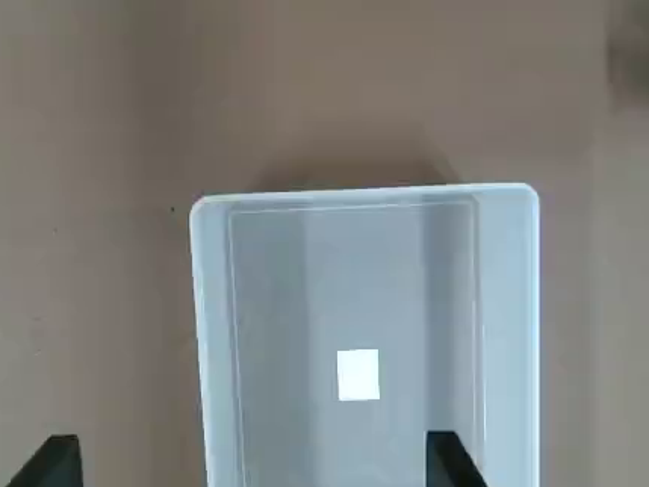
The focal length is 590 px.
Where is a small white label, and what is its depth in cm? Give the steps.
Location: (357, 365)
Opposite edges: (358, 350), (358, 400)
Size in pixels = 400 - 350 = 50 px
Actual size ≈ 4.5 cm
Depth = focal length · actual size / size in pixels = 590 · 4.5 / 50 = 53.1 cm
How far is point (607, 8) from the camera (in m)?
0.485
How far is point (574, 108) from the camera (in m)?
0.492
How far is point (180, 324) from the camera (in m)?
0.510
